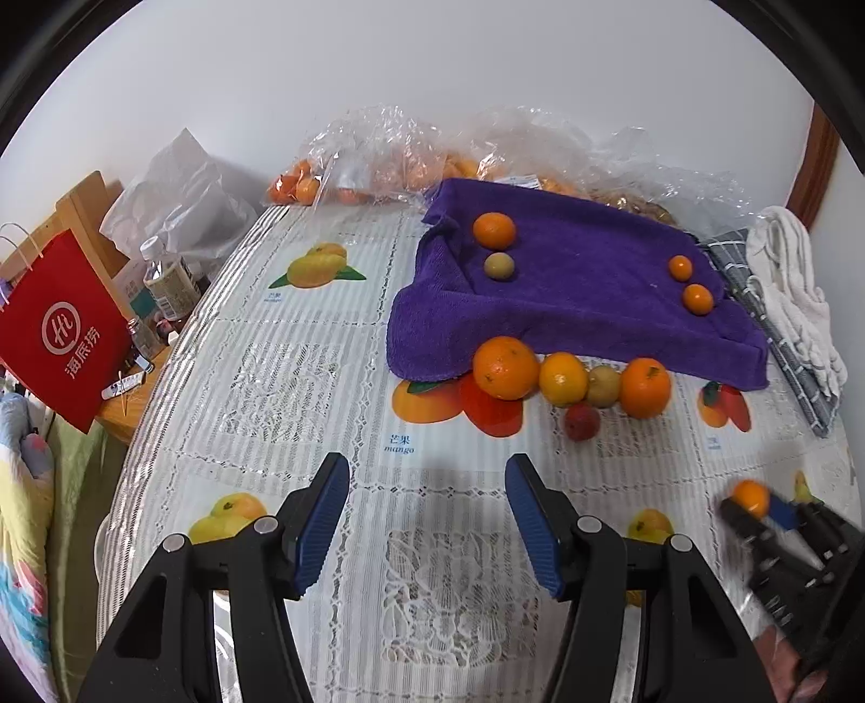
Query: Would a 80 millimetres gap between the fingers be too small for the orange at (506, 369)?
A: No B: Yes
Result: A: No
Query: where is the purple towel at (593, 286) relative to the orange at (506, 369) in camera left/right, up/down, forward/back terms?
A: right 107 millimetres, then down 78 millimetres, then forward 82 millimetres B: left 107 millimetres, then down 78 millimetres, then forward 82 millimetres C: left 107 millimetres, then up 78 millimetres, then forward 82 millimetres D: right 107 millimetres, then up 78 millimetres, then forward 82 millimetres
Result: D: right 107 millimetres, then up 78 millimetres, then forward 82 millimetres
